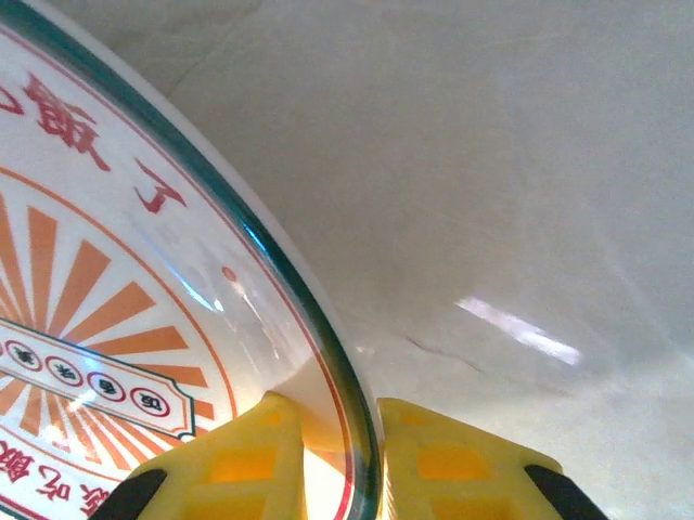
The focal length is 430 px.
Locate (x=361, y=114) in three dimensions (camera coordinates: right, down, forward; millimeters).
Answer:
(4, -26, 75)

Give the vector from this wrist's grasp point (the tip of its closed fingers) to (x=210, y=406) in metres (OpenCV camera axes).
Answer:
(-0.032, 0.000, 0.009)

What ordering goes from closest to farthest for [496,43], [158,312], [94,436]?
[496,43] < [158,312] < [94,436]

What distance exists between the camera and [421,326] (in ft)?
0.321

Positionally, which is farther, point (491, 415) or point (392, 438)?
point (491, 415)

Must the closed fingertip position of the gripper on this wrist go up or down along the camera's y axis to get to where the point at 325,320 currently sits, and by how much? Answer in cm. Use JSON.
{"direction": "up", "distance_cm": 2.4}

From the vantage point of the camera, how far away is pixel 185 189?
0.073 m

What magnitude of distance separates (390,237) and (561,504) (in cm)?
5.2

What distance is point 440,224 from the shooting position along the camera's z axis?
84mm

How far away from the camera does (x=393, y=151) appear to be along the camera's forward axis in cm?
7.8

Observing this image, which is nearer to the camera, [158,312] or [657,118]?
[657,118]

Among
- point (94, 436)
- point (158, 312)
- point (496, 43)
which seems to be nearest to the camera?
point (496, 43)

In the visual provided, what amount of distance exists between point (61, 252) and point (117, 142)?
0.033 m

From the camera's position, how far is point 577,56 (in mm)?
65

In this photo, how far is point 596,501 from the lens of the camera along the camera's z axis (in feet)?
0.400

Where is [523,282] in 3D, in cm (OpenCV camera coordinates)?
(3.8, 0.4, 8.8)

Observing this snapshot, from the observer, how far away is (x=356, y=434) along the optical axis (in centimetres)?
8.6

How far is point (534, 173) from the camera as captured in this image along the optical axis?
0.076 metres

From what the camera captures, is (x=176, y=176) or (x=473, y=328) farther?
(x=473, y=328)

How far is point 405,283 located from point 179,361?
0.177 feet

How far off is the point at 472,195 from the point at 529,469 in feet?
0.153

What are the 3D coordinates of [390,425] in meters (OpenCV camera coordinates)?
(0.009, 0.029, 0.076)

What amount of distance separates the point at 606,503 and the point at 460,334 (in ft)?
0.252

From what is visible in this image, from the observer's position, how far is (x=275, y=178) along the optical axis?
0.084 meters

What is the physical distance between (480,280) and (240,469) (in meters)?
0.058

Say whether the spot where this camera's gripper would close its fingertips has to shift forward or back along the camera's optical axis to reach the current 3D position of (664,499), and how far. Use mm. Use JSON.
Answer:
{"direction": "forward", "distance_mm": 24}

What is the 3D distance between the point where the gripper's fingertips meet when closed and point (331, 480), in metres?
0.015
